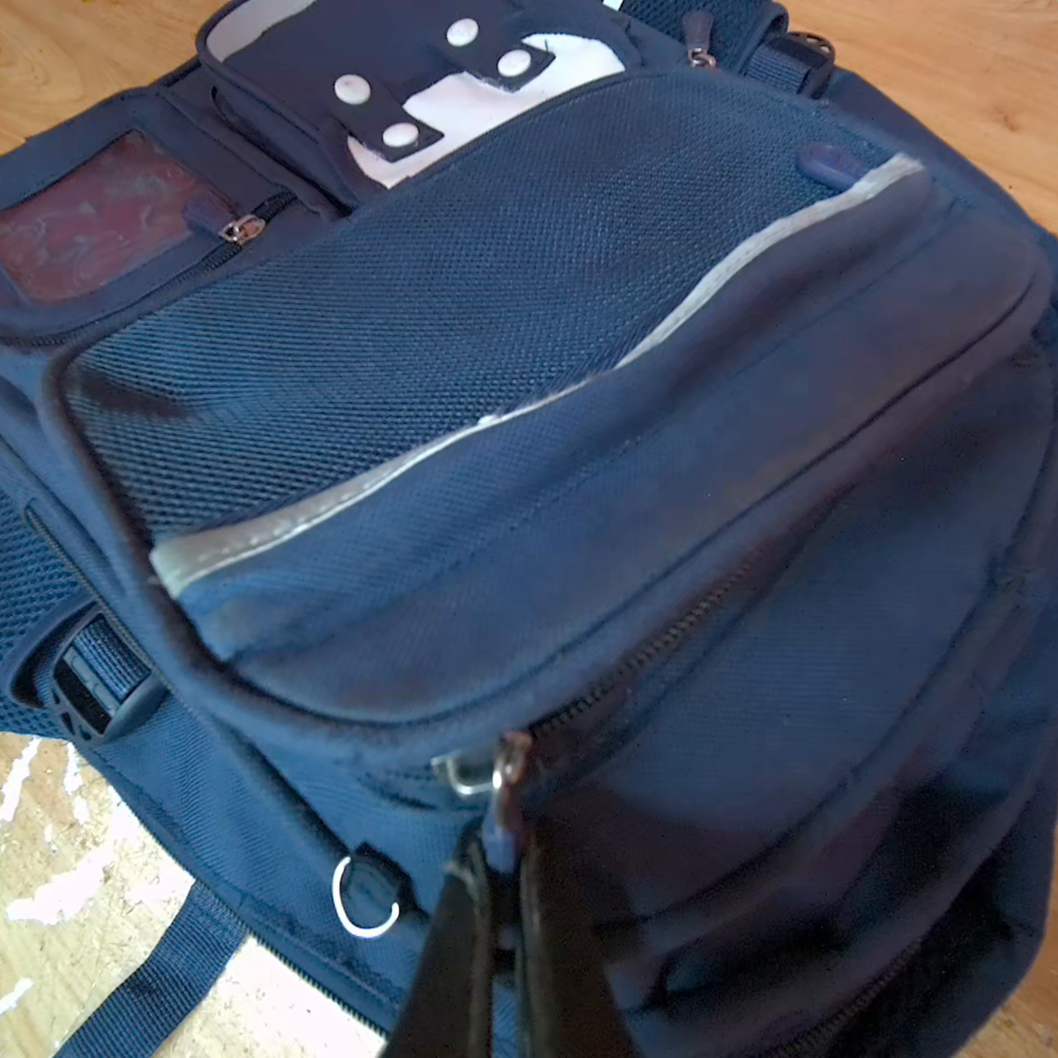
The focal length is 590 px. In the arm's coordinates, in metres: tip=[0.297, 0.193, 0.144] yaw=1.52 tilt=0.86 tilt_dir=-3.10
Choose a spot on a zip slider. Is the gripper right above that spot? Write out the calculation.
Zip slider: pixel (694, 46)
Where the gripper would land: (538, 802)
Error right in the picture ~ 0.077 m
Error up in the picture ~ 0.277 m
Picture right, in the arm's axes = (cos(yaw), sin(yaw)) = (cos(1.52), sin(1.52)) = (0.051, 0.999)
Picture up, in the arm's axes = (-sin(yaw), cos(yaw)) = (-0.999, 0.051)
Move = error right * picture right + error up * picture up = 0.077 * (0.051, 0.999) + 0.277 * (-0.999, 0.051) = (-0.273, 0.091) m
Goal = tip + move = (0.297, 0.193) + (-0.273, 0.091) = (0.024, 0.284) m
Distance to move = sqrt((-0.273)**2 + 0.091**2) = 0.288 m
Lined up (within 0.02 m)? 0.288 >= 0.02, so no
